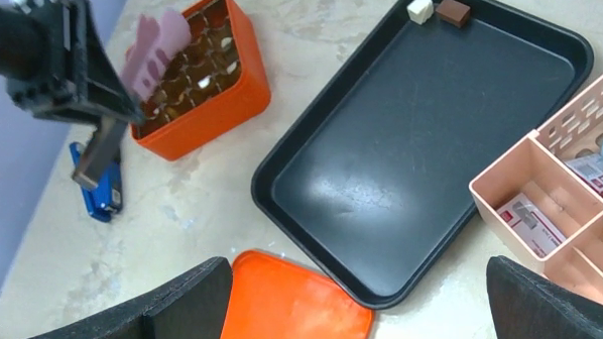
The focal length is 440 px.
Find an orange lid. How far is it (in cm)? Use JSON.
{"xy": [295, 326], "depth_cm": 46.5}
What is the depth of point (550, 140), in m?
0.376
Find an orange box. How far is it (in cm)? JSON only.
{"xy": [242, 101], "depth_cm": 55.3}
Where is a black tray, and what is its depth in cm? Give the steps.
Pixel: (441, 91)
Edge pixels: (311, 256), (516, 10)
Size in the image = sqrt((516 - 311)^2 + (256 - 10)^2) = 320 px
Real size ≈ 34.0 cm
Distance = focal length * real size / size in the image = 440 * 34.0 / 320 = 46.8 cm
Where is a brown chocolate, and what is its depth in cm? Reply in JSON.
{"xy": [453, 11], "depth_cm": 49.7}
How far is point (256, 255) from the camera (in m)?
0.510
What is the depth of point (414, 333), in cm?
42.1
